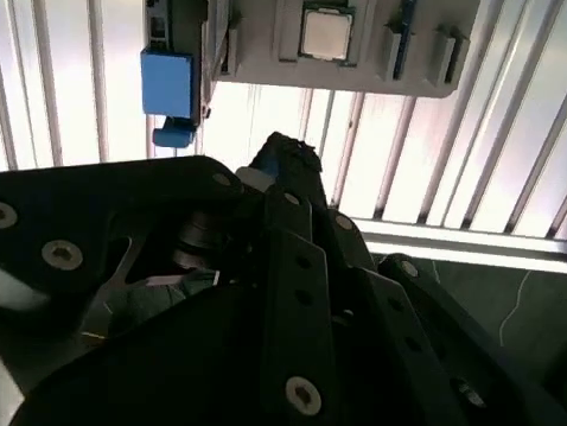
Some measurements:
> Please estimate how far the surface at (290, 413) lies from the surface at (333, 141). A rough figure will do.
0.33 metres
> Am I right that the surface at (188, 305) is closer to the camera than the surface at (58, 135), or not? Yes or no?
yes
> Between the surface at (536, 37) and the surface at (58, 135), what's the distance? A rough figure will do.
0.38 metres
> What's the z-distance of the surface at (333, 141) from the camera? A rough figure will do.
0.38 metres
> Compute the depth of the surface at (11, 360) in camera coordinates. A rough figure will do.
0.06 metres
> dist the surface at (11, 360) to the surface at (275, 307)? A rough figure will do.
0.04 metres
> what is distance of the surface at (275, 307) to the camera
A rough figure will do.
0.08 metres
